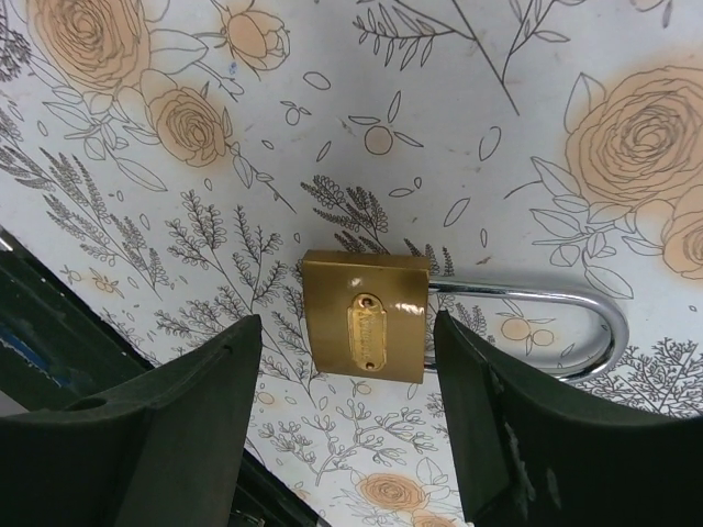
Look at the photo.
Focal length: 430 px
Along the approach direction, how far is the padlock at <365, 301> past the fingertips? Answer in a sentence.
The axial distance from the jaws to the padlock at <365, 301> is 0.8 cm.
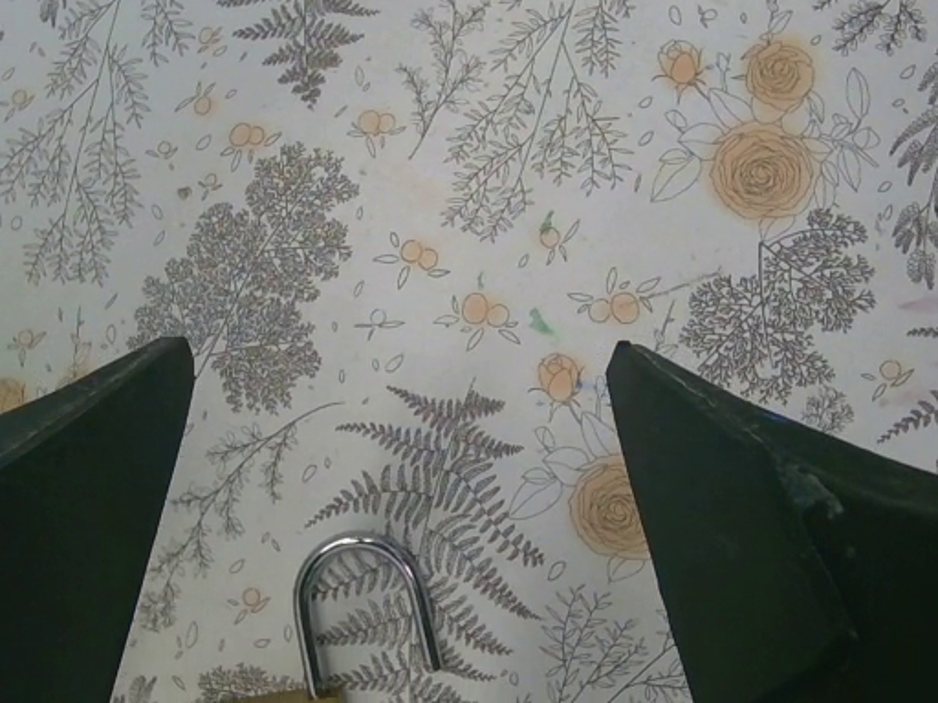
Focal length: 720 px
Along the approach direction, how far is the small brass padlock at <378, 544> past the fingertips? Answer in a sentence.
The axial distance from the jaws to the small brass padlock at <378, 544> is 2.0 cm.
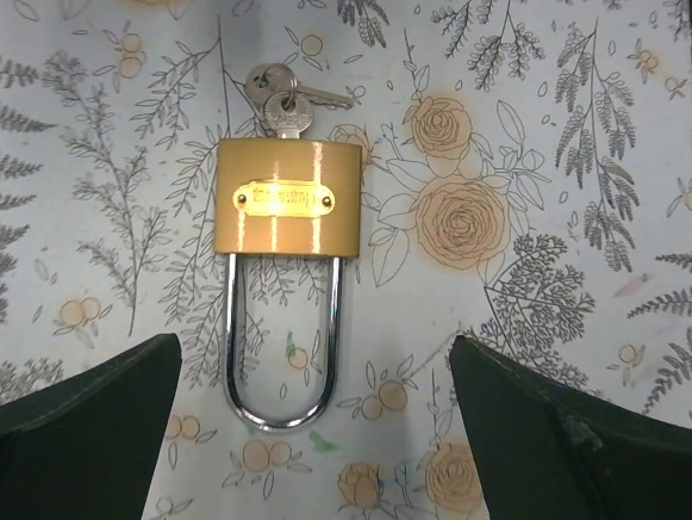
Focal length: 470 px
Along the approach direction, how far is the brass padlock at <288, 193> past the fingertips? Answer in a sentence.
The axial distance from the jaws to the brass padlock at <288, 193> is 6.0 cm.
